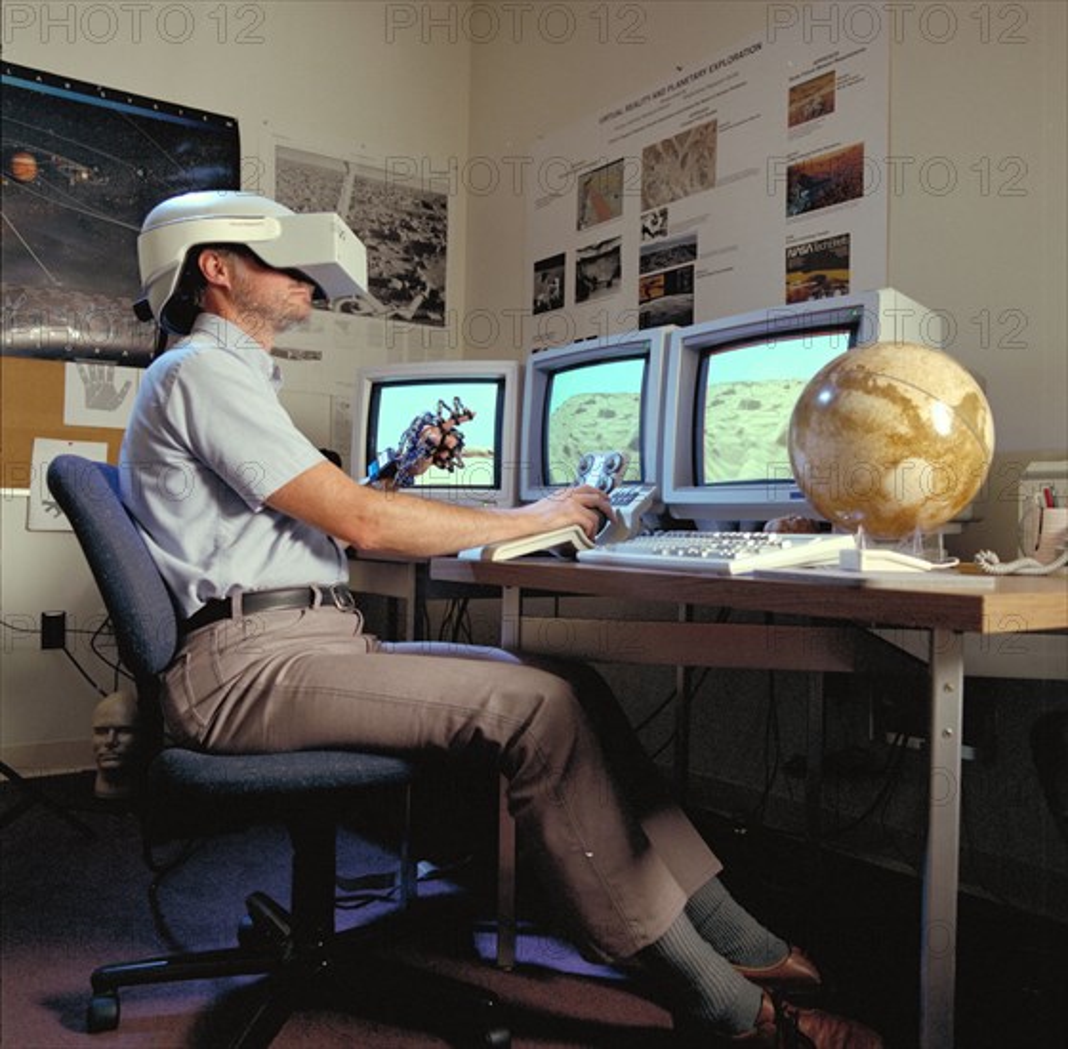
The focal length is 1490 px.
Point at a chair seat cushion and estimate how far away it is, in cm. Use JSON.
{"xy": [264, 784], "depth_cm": 219.7}
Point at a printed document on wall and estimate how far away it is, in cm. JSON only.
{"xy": [714, 191], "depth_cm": 384.9}
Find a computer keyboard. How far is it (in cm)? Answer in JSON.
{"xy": [721, 552], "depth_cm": 218.8}
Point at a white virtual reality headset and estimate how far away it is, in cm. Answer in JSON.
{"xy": [248, 229], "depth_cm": 252.4}
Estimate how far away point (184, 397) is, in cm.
236.6
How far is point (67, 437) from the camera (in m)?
4.232
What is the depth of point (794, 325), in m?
2.955
